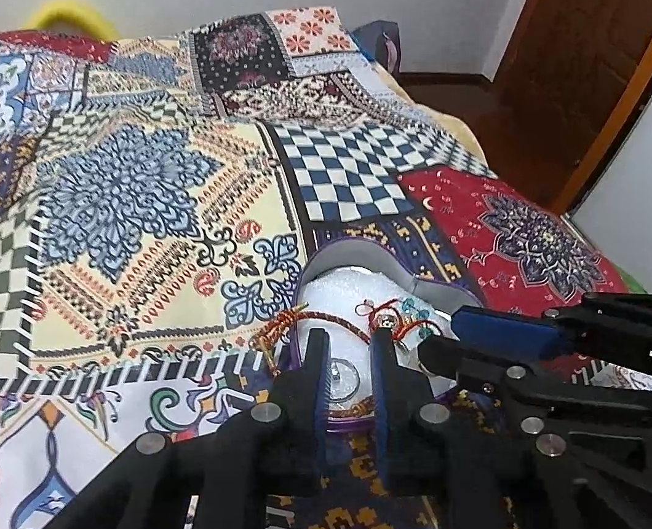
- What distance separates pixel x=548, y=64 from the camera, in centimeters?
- 144.0 cm
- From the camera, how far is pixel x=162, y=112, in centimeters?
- 37.0 cm
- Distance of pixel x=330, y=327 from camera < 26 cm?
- Yes
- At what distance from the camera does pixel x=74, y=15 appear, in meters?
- 0.771 m
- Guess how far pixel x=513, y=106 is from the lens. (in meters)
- 1.735 m
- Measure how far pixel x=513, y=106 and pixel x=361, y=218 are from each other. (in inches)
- 77.0 in
